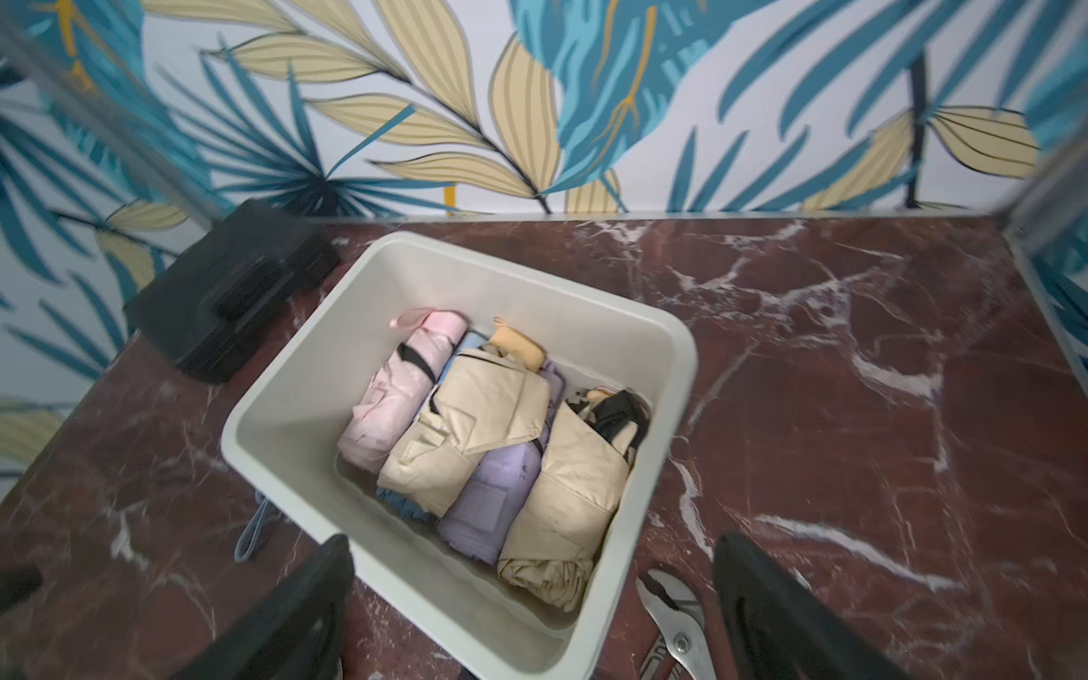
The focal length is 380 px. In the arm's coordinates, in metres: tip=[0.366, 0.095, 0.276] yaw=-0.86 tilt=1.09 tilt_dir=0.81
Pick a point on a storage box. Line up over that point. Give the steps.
Storage box: at (613, 341)
Spot straight below the gripper: (593, 603)
Gap right in the picture ≈ 0.034 m
Gap up in the picture ≈ 0.156 m
Picture right, in the arm's axes = (cos(yaw), sin(yaw)) = (cos(-0.86), sin(-0.86)) = (0.652, -0.758)
Picture up, in the arm's axes = (-sin(yaw), cos(yaw)) = (0.758, 0.652)
Move = gap right · picture right + gap up · picture up = 0.034 · (0.652, -0.758) + 0.156 · (0.758, 0.652) = (0.140, 0.076) m
Goal = tip + move = (0.366, 0.095) + (0.140, 0.076) = (0.506, 0.171) m
Length of the move = √(0.140² + 0.076²) = 0.159 m
Lined up already (within 0.02 m)? 0.159 ≥ 0.02, so no
